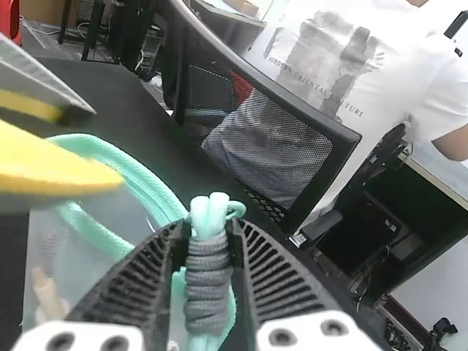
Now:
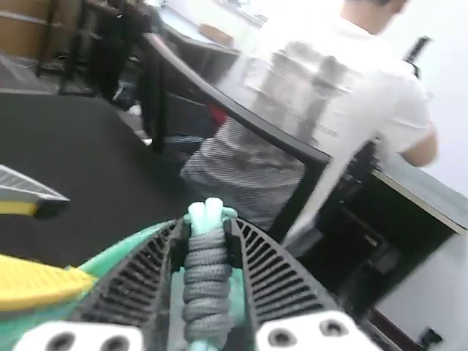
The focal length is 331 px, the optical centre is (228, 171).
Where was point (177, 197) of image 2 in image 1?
[197, 170]
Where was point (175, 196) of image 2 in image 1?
[196, 169]
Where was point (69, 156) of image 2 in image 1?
[89, 122]
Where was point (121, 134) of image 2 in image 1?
[142, 103]
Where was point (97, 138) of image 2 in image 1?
[118, 106]
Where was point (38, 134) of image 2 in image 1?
hidden
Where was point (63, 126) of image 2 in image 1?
[84, 92]
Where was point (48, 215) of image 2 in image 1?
moved
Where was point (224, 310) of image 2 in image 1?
moved
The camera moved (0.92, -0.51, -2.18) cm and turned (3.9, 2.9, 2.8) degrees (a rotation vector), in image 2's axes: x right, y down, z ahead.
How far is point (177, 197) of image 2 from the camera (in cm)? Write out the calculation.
Match in image 1: (197, 170)
Lens distortion: small
Corrected for the turn = (197, 170) rotated by (-3.9, -2.9, -2.8) degrees = (180, 195)
Disparity in x = 180 - 177 = 3 px, too small to triangulate
Depth by eye ≈ 57.9 cm
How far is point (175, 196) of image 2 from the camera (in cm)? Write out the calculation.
Match in image 1: (196, 169)
Lens distortion: small
Corrected for the turn = (196, 169) rotated by (-3.9, -2.9, -2.8) degrees = (179, 194)
Disparity in x = 179 - 175 = 4 px, too small to triangulate
Depth by eye ≈ 57.9 cm
